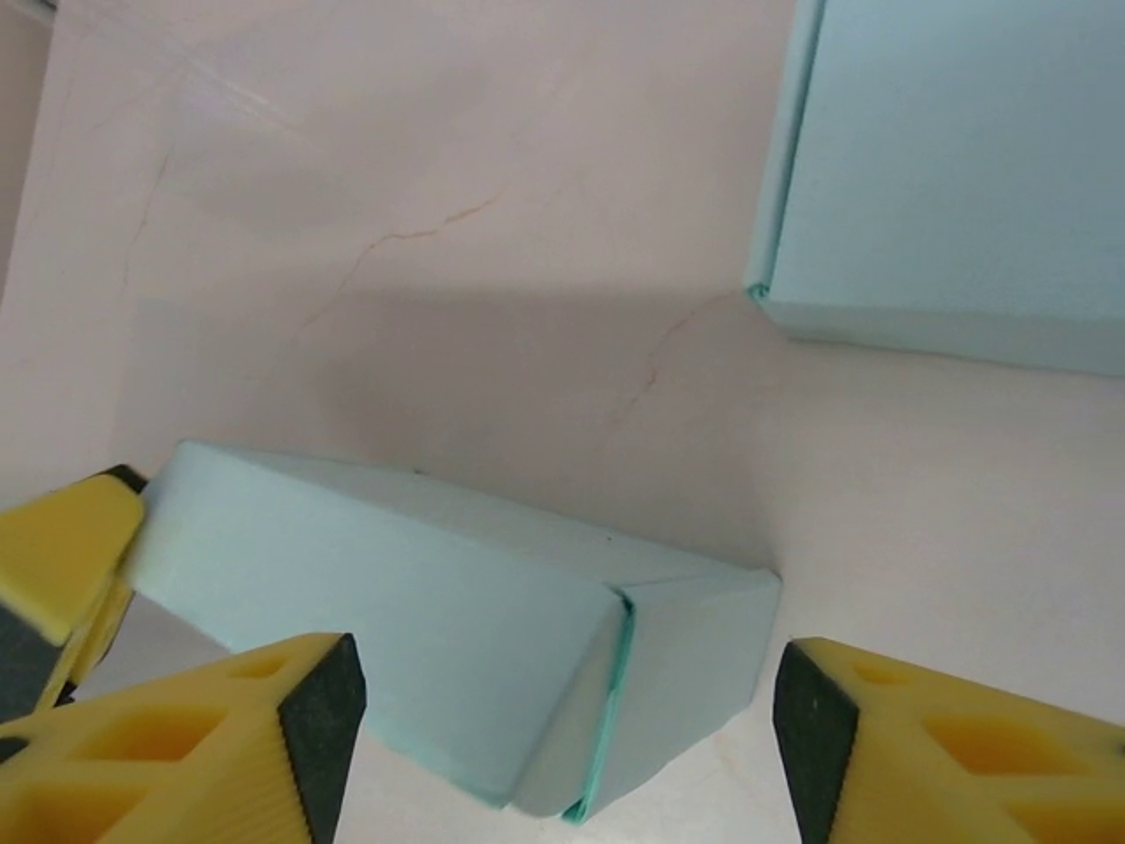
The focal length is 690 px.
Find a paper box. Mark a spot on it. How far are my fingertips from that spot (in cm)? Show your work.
Where the fingertips would meet: at (569, 669), depth ≈ 9.4 cm
Paper box: at (549, 654), depth ≈ 11.8 cm
Forward = object depth − fingertip depth = 11.8 − 9.4 = 2.4 cm
Right of the fingertips ≈ -0.3 cm
Down from the fingertips ≈ 0.6 cm
Distance = √(forward² + right² + down²) = √(2.4² + (-0.3)² + 0.6²) = 2.5 cm
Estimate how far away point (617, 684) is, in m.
0.123
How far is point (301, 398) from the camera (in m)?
0.328
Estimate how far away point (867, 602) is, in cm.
19.2
